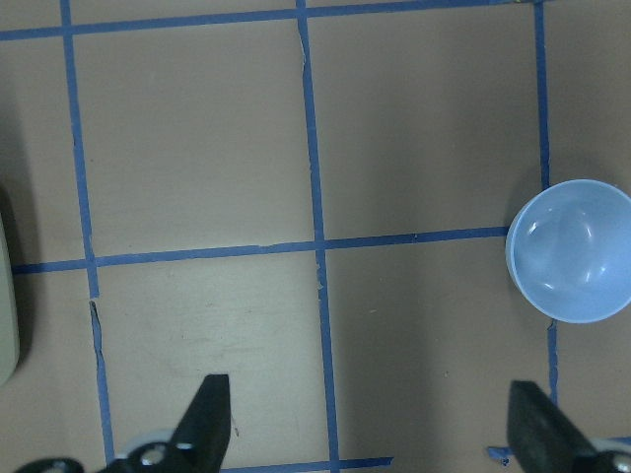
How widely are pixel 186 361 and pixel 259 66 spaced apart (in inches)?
12.48

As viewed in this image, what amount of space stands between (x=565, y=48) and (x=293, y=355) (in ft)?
1.397

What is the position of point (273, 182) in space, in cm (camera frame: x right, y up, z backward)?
(-4.6, 5.8, -47.5)

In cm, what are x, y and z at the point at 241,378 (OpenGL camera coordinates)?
(-8.2, -15.0, -48.7)

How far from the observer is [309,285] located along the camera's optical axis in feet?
1.579

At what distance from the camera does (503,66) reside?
0.470m

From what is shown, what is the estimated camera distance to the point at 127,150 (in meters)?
0.472

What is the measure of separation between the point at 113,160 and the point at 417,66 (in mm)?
327

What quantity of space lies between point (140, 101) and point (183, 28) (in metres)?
0.086

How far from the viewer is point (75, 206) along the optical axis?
1.559 feet

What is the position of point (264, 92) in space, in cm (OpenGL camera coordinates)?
(-5.5, 15.0, -47.0)

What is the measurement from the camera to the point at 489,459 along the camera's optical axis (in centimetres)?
49.5

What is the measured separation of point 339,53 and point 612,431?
499 mm

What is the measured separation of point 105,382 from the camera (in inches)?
19.18

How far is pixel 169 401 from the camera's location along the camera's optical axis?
0.488 m

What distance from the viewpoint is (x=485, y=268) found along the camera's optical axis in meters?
0.483

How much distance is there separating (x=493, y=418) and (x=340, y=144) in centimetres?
33.6

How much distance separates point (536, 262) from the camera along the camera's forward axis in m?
0.476
